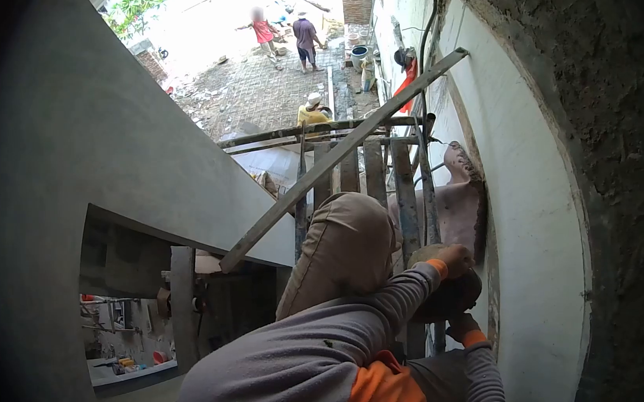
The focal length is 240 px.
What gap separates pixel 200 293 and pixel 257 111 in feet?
11.675

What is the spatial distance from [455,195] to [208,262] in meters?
2.046

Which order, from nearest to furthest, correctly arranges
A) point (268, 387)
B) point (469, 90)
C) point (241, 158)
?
point (268, 387), point (469, 90), point (241, 158)

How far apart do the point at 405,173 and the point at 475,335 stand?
602mm

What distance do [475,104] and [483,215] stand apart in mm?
520

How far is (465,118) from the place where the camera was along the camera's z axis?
1.028 m

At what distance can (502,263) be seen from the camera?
719 mm

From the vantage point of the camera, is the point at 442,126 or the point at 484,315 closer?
the point at 484,315

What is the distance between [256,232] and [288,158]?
1.244 meters

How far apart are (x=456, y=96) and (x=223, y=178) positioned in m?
1.275

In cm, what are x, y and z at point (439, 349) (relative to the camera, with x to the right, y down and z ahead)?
(40.1, 51.7, 64.4)

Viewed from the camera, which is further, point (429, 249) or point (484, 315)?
point (484, 315)

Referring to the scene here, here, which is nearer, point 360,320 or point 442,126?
point 360,320

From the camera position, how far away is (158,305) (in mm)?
1430

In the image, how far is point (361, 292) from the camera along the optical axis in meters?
0.330

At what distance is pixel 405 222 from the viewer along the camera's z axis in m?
0.803

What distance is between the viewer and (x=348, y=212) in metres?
0.333

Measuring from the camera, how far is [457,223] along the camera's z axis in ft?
3.533

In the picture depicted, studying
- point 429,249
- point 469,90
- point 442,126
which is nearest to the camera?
point 429,249

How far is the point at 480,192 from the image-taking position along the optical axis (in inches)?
35.67

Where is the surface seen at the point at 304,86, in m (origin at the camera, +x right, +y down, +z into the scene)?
(-0.378, -2.235, 4.276)

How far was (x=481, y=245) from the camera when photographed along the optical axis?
2.962 feet

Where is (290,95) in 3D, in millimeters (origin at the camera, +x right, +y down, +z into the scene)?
(-614, -1979, 4168)
